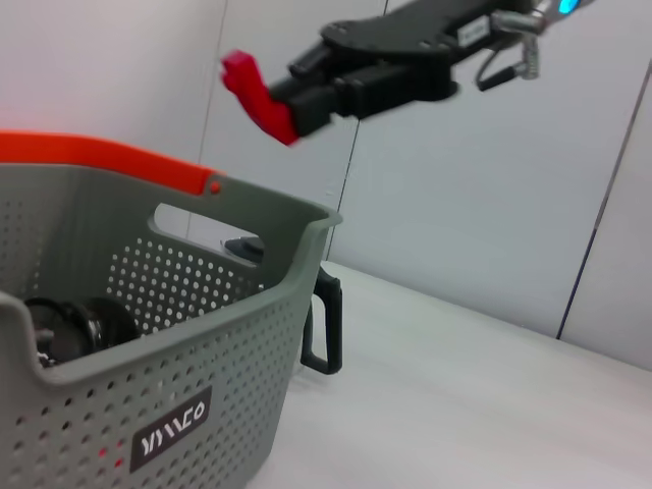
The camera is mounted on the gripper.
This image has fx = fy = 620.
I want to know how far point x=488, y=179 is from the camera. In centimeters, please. 91.1 centimeters
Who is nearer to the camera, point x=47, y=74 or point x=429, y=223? point x=47, y=74
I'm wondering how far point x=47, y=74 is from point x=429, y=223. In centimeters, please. 61.2 centimeters
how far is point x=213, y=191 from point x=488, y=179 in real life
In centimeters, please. 53.8 centimeters
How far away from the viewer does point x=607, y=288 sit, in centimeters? 86.5 centimeters
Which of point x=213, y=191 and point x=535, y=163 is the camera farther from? point x=535, y=163
